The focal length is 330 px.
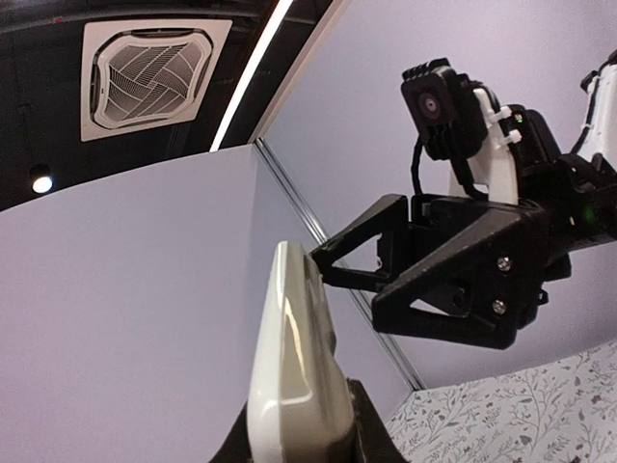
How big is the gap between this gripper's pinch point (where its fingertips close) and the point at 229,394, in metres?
0.68

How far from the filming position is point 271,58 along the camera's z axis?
2450 millimetres

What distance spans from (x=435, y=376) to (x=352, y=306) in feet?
1.08

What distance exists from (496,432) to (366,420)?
607 mm

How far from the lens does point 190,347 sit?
2.233 feet

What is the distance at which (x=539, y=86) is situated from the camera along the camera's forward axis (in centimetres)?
45.8

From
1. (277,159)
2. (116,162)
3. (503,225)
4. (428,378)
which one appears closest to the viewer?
(503,225)

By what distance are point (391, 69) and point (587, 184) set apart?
0.58 meters

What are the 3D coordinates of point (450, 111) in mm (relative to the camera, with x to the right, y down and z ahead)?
(73, -59, 149)

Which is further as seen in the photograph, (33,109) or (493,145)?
(33,109)

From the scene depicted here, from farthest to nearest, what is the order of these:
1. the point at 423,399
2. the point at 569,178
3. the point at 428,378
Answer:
the point at 428,378 > the point at 423,399 > the point at 569,178

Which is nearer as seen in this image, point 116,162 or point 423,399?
point 423,399

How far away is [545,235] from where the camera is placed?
0.428 feet

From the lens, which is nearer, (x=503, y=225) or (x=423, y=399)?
(x=503, y=225)

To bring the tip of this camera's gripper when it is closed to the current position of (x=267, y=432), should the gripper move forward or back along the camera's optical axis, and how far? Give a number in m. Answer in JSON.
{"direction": "back", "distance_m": 0.039}

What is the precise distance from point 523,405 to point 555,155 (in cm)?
51.8

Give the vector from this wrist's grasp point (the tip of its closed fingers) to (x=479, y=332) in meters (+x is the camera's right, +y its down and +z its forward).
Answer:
(0.081, -0.003, 0.041)

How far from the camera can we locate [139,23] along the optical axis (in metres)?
1.41

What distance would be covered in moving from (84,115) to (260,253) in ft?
5.68

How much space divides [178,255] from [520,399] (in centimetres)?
83.4

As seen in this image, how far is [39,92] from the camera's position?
56.88 inches

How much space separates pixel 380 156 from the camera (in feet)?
2.53

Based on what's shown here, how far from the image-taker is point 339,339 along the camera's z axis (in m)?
0.88

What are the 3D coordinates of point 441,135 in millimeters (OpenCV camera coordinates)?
(73, -50, 163)

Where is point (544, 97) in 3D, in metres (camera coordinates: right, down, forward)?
(0.434, -0.236, 0.459)

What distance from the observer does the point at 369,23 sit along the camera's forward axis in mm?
658

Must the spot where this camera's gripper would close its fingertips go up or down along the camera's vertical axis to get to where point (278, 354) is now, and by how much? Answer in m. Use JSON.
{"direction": "up", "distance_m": 0.024}
